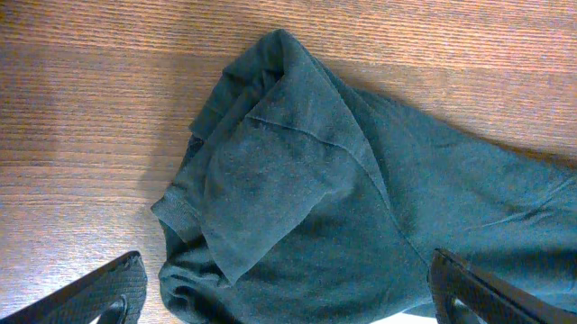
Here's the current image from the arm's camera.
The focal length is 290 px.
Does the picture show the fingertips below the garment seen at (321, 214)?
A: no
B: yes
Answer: B: yes
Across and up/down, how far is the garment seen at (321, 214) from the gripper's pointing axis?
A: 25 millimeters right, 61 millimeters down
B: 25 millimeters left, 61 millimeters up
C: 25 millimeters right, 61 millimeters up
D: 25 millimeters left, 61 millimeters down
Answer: A: 25 millimeters right, 61 millimeters down
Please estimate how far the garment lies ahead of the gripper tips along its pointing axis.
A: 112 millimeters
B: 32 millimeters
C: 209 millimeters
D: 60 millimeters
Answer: A: 112 millimeters
